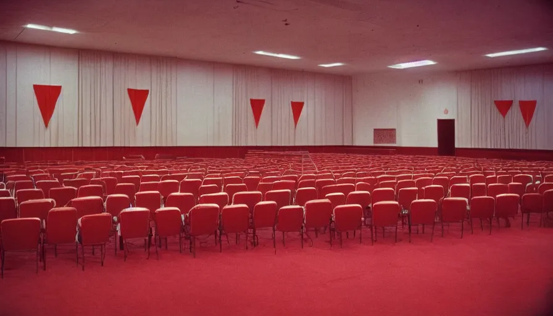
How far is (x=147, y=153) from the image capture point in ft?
73.3

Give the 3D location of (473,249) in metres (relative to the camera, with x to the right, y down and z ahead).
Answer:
(2.74, 1.27, 6.03)

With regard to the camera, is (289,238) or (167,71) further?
(167,71)

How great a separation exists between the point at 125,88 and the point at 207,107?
14.9 ft

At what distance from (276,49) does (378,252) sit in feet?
50.9

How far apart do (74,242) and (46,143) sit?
15.5 meters

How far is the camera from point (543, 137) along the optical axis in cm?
2353

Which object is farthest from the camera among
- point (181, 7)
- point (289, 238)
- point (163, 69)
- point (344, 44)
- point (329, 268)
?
point (163, 69)

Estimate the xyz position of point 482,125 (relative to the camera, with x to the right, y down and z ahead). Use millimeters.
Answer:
(12137, -1911, 25625)

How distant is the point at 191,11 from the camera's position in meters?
13.6

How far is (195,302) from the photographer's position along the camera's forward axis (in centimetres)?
403

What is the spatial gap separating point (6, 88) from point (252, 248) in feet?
56.2

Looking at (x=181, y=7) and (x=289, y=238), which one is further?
(x=181, y=7)

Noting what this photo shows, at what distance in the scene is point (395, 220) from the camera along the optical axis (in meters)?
6.56

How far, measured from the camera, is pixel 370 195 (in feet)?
24.1

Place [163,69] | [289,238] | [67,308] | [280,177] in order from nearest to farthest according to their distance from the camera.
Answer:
1. [67,308]
2. [289,238]
3. [280,177]
4. [163,69]

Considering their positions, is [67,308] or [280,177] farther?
[280,177]

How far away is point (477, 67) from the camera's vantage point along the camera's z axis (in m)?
24.9

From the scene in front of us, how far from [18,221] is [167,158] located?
1708 cm

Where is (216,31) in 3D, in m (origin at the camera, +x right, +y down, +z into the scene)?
(-2.26, -4.79, 16.48)

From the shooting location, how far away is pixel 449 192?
8.47 meters

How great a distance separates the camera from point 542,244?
6.30m

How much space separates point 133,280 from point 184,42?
1541cm
